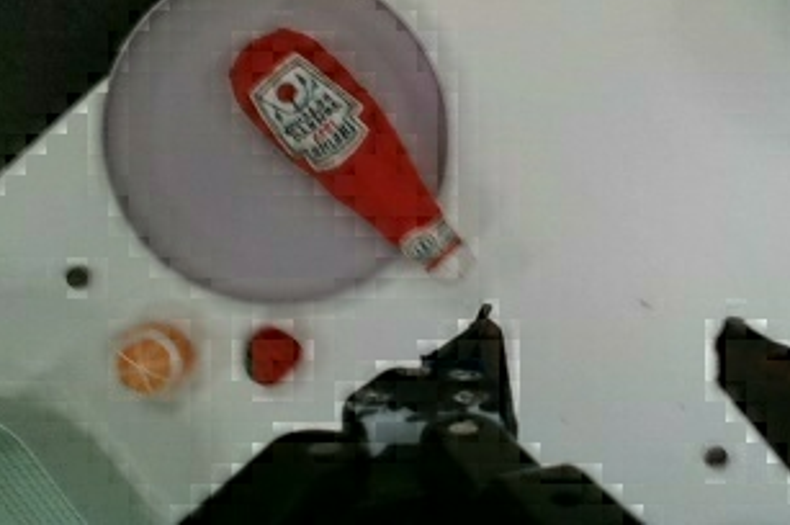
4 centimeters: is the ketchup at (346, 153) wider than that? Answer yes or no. Yes
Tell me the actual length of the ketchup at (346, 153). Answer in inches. Best guess, 8.3 inches.
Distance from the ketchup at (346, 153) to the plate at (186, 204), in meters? I get 0.128 meters.
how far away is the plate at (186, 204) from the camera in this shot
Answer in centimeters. Roughly 56.4 centimeters.
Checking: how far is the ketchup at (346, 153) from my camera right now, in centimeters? Approximately 52.9 centimeters.
